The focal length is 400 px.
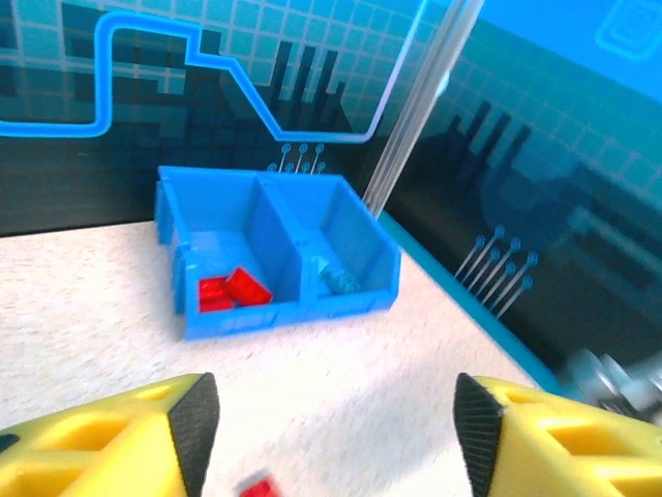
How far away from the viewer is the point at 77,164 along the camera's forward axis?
522 millimetres

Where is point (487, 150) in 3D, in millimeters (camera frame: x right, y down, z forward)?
(278, -172, 711)

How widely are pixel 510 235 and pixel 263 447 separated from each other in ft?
1.738

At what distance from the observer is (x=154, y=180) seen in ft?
1.971

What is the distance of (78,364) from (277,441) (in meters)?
0.229

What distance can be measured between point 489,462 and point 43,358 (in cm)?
48.4

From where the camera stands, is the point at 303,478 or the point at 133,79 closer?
the point at 303,478

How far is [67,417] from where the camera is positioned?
0.224 feet

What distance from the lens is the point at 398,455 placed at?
46.7 cm

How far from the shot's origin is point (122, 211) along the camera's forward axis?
602 mm

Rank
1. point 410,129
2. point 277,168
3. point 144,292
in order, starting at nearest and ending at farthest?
point 144,292 → point 277,168 → point 410,129

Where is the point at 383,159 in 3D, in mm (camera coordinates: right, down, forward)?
(112, -189, 866)

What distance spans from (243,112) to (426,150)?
0.383m

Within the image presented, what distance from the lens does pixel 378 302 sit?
59.4cm

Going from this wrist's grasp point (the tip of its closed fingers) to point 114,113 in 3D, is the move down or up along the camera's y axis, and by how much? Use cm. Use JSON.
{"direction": "up", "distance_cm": 20.5}

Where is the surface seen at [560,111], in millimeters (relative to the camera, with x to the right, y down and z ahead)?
(350, -208, 609)

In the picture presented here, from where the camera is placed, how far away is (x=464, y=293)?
77.8 centimetres

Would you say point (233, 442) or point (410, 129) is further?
point (410, 129)

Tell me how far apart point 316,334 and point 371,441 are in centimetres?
15.9

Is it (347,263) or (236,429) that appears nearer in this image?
(236,429)

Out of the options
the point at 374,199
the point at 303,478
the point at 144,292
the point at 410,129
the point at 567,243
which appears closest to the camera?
the point at 303,478

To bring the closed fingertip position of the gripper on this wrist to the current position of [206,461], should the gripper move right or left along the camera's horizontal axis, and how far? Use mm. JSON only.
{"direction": "left", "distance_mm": 29}

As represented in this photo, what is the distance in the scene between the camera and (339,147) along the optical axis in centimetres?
77.9

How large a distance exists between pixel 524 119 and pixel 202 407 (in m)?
0.706

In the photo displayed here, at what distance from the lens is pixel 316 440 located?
0.449 m

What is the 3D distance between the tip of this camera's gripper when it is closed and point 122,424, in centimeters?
4.5

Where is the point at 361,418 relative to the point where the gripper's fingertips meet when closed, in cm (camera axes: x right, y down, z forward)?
(3.6, 17.3, 39.5)
